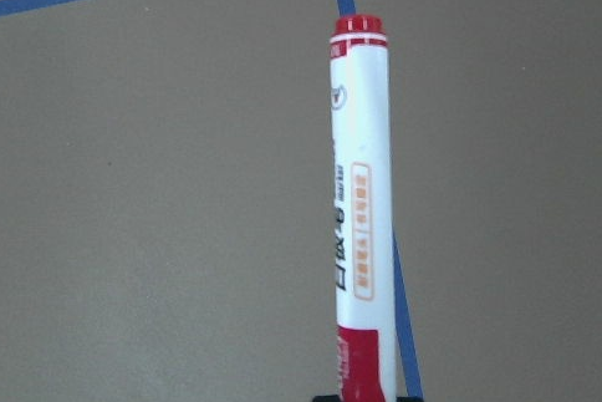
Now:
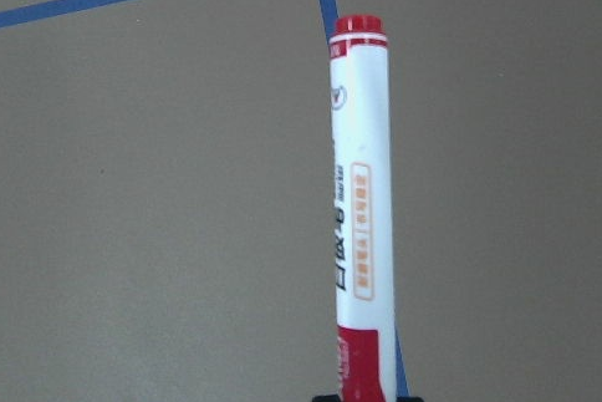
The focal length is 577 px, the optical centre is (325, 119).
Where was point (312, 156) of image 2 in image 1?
[326, 150]
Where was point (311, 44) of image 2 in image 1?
[323, 34]
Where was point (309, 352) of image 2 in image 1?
[320, 350]
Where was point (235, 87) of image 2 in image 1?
[247, 79]
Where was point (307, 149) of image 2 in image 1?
[321, 143]
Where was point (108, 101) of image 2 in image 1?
[116, 92]
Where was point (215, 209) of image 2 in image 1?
[226, 204]
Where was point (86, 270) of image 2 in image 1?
[92, 265]
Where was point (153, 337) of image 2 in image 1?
[161, 334]
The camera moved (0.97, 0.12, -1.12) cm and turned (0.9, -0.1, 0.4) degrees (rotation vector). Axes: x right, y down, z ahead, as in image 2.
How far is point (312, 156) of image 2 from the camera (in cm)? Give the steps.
Match in image 1: (326, 150)
Lens distortion: small
With the camera's turn undone = (326, 150) rotated by (-0.9, 0.1, -0.4) degrees = (327, 159)
Disparity in x = 327 - 312 = 15 px
Pixels from centre = 327 - 325 = 2 px
Depth = (focal length * move right - pixels from centre * move ahead) / disparity = (577 * 0.97 - 2 * (-1.12)) / 15 = (559.69 - (-2.24)) / 15 = 561.93 / 15 = 37.5 cm
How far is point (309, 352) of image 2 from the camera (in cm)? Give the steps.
Match in image 1: (320, 350)
Lens distortion: small
With the camera's turn undone = (320, 350) rotated by (-0.9, 0.1, -0.4) degrees = (323, 361)
Disparity in x = 323 - 309 = 14 px
Pixels from centre = 323 - 325 = -2 px
Depth = (focal length * move right - pixels from centre * move ahead) / disparity = (577 * 0.97 - (-2) * (-1.12)) / 14 = (559.69 - 2.24) / 14 = 557.45 / 14 = 39.8 cm
